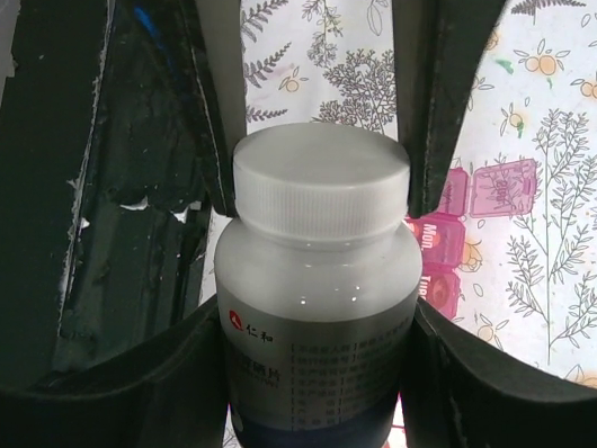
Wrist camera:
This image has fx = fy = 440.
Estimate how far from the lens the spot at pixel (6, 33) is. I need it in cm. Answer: Roughly 27.9 centimetres
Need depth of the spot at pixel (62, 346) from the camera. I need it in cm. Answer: Roughly 25.3 centimetres
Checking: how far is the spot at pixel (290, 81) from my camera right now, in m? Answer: Roughly 0.273 metres
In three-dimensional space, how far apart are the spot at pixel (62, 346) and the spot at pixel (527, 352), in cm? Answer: Roughly 26.7 centimetres
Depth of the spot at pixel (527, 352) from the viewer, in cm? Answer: Roughly 24.8 centimetres
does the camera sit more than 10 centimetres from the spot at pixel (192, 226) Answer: Yes
